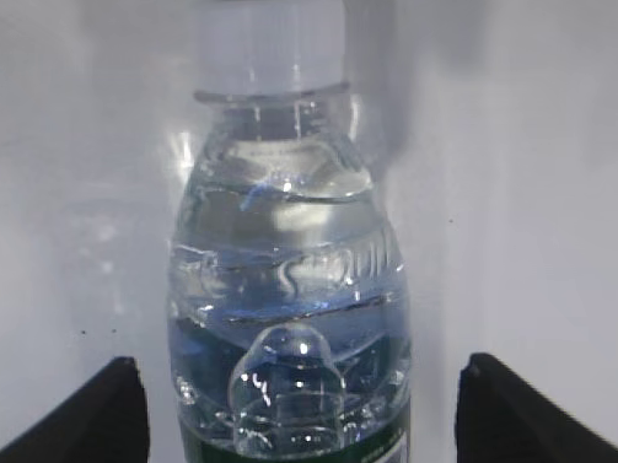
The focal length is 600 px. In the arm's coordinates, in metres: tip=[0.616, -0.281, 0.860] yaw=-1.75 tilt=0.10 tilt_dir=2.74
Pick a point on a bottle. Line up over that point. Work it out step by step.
Bottle: at (289, 312)
Going straight down, the gripper lands at: (298, 349)
Gap right in the picture ≈ -0.002 m
Gap up in the picture ≈ 0.006 m
Picture right, in the arm's axes = (cos(yaw), sin(yaw)) = (cos(-1.75), sin(-1.75)) = (-0.178, -0.984)
Picture up, in the arm's axes = (-sin(yaw), cos(yaw)) = (0.984, -0.178)
Move = gap right × picture right + gap up × picture up = -0.002 × (-0.178, -0.984) + 0.006 × (0.984, -0.178) = (0.006, 0.001) m
Goal = tip + move = (0.616, -0.281) + (0.006, 0.001) = (0.622, -0.280) m
Distance to move = √(0.006² + 0.001²) = 0.006 m
Lined up before moving (within 0.02 m)? 0.006 < 0.02, so yes
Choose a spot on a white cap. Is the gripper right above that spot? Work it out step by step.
White cap: at (278, 43)
Going straight down, the gripper lands at: (298, 349)
Gap right in the picture ≈ -0.006 m
Gap up in the picture ≈ 0.050 m
Picture right, in the arm's axes = (cos(yaw), sin(yaw)) = (cos(-1.75), sin(-1.75)) = (-0.178, -0.984)
Picture up, in the arm's axes = (-sin(yaw), cos(yaw)) = (0.984, -0.178)
Move = gap right × picture right + gap up × picture up = -0.006 × (-0.178, -0.984) + 0.050 × (0.984, -0.178) = (0.050, -0.003) m
Goal = tip + move = (0.616, -0.281) + (0.050, -0.003) = (0.666, -0.284) m
Distance to move = √(0.050² + (-0.003)²) = 0.050 m
Lined up (within 0.02 m)? 0.050 ≥ 0.02, so no
